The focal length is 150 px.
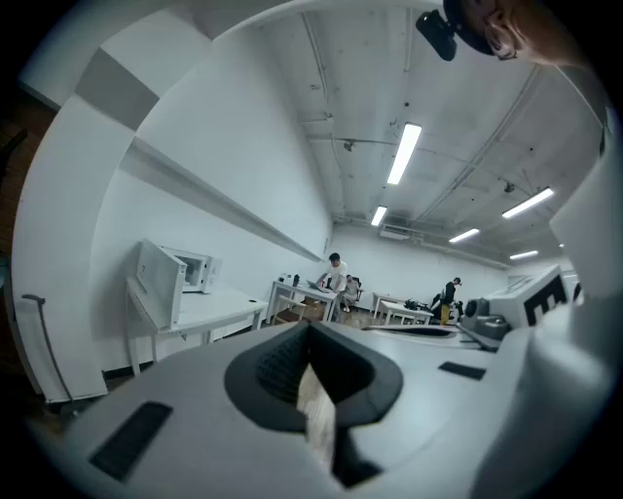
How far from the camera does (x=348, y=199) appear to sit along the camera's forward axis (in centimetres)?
388.4

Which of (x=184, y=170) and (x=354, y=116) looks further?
(x=354, y=116)

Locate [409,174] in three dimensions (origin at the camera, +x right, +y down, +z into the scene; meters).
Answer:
(1.977, -1.480, 2.451)

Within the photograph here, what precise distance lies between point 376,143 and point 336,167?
0.897 m

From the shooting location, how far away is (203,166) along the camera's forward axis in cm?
75.3

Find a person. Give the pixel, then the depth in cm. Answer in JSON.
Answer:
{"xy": [336, 273], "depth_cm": 282.8}

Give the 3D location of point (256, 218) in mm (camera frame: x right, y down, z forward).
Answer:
(-601, -325, 1541)

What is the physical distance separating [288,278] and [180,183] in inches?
90.05

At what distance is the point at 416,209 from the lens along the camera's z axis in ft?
11.492

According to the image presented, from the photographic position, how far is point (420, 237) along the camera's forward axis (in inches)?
173.48

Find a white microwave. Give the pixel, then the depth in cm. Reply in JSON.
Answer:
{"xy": [195, 270], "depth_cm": 79.4}

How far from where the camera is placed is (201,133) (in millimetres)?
650

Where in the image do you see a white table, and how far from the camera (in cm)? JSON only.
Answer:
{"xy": [222, 309], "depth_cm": 72.0}

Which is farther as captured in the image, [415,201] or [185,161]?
[415,201]

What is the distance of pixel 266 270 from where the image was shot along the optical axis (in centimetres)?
202.8

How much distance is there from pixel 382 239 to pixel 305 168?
13.212 feet

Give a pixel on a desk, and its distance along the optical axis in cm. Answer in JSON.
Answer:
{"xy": [297, 288], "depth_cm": 216.7}

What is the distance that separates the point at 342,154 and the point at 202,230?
8.250 ft

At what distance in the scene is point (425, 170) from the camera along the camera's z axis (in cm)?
215.8

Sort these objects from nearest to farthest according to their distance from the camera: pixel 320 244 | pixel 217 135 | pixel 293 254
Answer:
pixel 217 135, pixel 293 254, pixel 320 244

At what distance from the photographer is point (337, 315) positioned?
2855 mm
